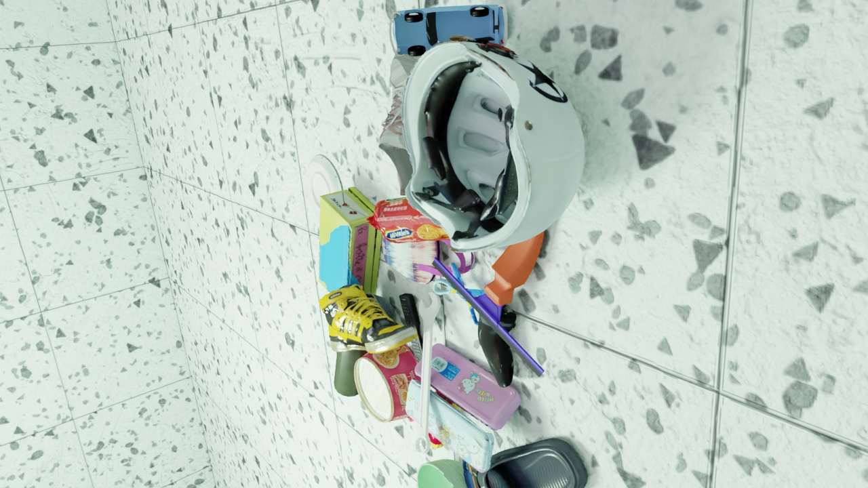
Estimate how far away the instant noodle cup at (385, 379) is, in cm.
126.1
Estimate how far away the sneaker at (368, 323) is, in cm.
114.4
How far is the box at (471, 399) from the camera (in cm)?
104.0
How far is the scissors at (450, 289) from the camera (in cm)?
100.0
